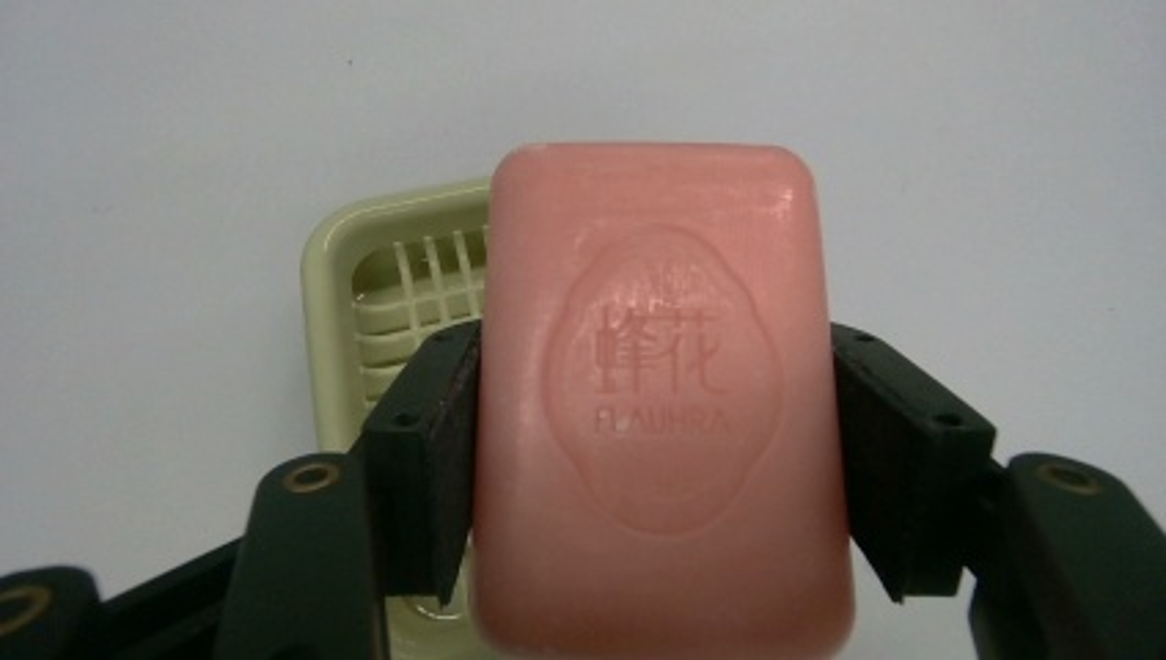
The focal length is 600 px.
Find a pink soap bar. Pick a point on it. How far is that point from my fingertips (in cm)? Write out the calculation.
Where the fingertips would meet: at (637, 364), depth ≈ 11.2 cm
Pink soap bar: at (661, 543), depth ≈ 7.6 cm
Ahead = object depth − fingertip depth = 7.6 − 11.2 = -3.6 cm
Right of the fingertips ≈ 0.0 cm
Down from the fingertips ≈ 2.1 cm
Total distance = √(ahead² + right² + down²) = √((-3.6)² + 0.0² + 2.1²) = 4.2 cm
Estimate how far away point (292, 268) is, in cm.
19.0
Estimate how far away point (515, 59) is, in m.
0.228
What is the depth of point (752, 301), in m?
0.082
